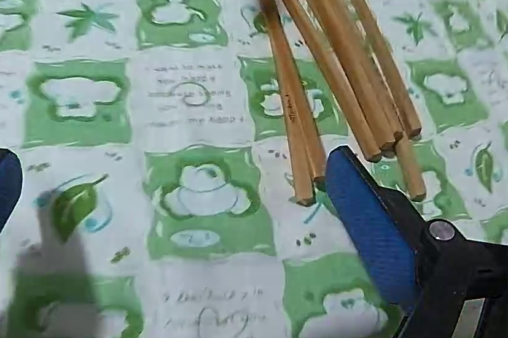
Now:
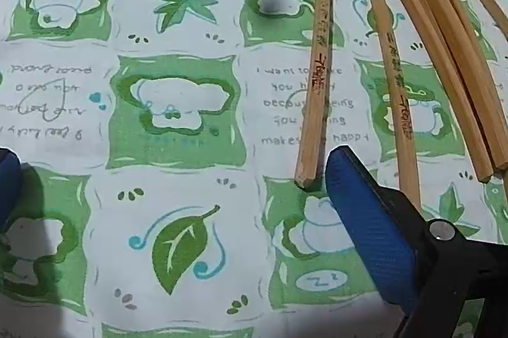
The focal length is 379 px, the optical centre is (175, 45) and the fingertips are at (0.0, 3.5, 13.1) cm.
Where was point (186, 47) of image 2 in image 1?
[89, 53]
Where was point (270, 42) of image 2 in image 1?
[160, 45]
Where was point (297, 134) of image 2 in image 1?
[177, 118]
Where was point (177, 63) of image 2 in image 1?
[80, 66]
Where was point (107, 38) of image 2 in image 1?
[26, 48]
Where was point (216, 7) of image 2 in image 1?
[117, 20]
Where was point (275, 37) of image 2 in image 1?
[165, 41]
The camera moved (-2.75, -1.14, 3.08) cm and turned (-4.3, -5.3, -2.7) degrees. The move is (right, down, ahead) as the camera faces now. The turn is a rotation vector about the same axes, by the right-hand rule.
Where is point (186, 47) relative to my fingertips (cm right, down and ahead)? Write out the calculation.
In image 1: (89, 53)
Lens distortion: small
With the camera's turn undone = (89, 53) rotated by (4.3, 5.3, 2.7) degrees = (125, 21)
Disparity in x = 125 - 186 = -61 px
Pixels from centre = 125 - 175 = -50 px
Depth = (focal length * move right - pixels from centre * move ahead) / disparity = (379 * (-2.75) - (-50) * 3.08) / (-61) = (-1042.25 - (-154)) / (-61) = -888.25 / (-61) = 14.6 cm
Right of the camera = (x - centre x) * depth / focal length = (186 - 175) * 14.6 / 379 = 0.4 cm
Down from the camera = (y - centre y) * depth / focal length = (47 - 45) * 14.6 / 379 = 0.1 cm
Offset = (right, down, depth) - fingertips = (0.4, 0.1, 14.6) - (0.0, 3.5, 13.1) = (0.4, -3.4, 1.5) cm
Would the fingertips close on that exact spot? no
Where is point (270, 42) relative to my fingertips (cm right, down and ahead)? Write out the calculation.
In image 1: (160, 45)
Lens distortion: small
With the camera's turn undone = (160, 45) rotated by (4.3, 5.3, 2.7) degrees = (196, 17)
Disparity in x = 196 - 270 = -74 px
Pixels from centre = 196 - 175 = 21 px
Depth = (focal length * move right - pixels from centre * move ahead) / disparity = (379 * (-2.75) - 21 * 3.08) / (-74) = (-1042.25 - 64.68) / (-74) = -1106.93 / (-74) = 15.0 cm
Right of the camera = (x - centre x) * depth / focal length = (270 - 175) * 15.0 / 379 = 3.8 cm
Down from the camera = (y - centre y) * depth / focal length = (42 - 45) * 15.0 / 379 = -0.1 cm
Offset = (right, down, depth) - fingertips = (3.8, -0.1, 15.0) - (0.0, 3.5, 13.1) = (3.8, -3.6, 1.9) cm
Would the fingertips close on that exact spot? no
